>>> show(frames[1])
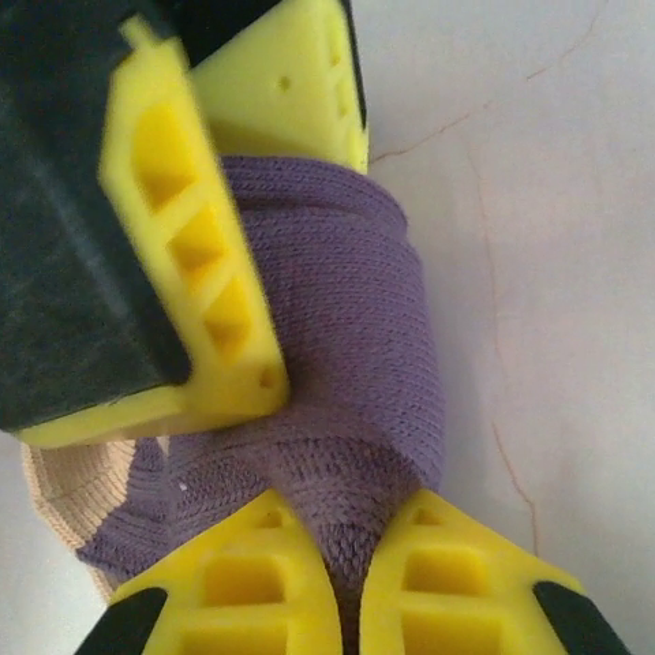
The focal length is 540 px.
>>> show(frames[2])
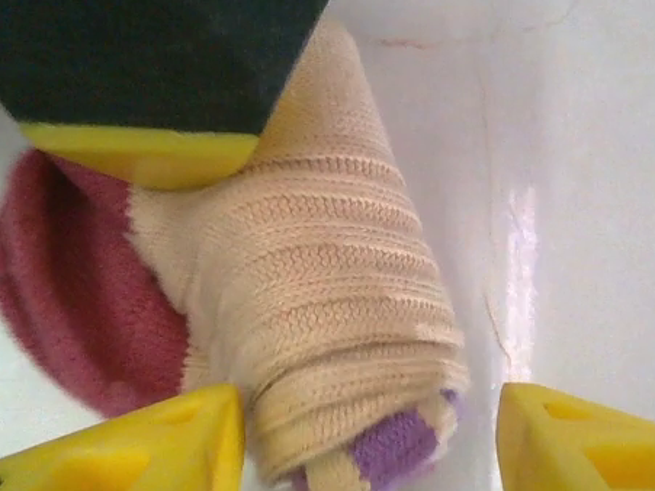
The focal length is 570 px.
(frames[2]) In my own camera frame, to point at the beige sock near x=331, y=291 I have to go up.
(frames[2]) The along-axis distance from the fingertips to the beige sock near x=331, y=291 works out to 0.007 metres.
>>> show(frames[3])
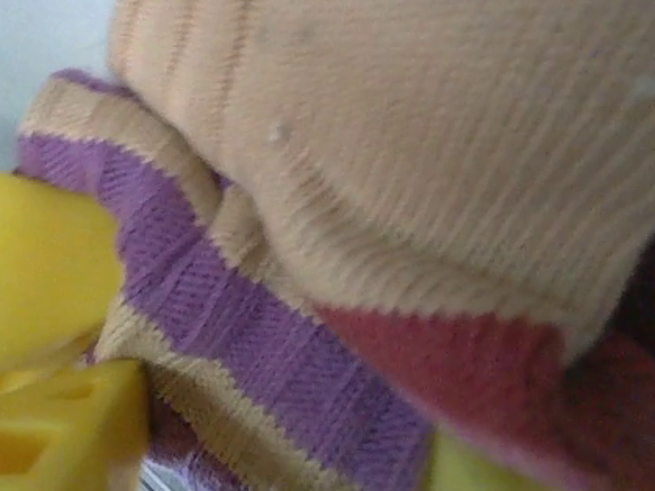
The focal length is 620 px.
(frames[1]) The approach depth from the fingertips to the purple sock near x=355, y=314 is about 0.015 metres.
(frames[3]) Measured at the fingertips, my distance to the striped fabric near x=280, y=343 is 0.013 metres.
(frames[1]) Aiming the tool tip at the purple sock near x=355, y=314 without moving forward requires 0.001 metres right and 0.034 metres up.
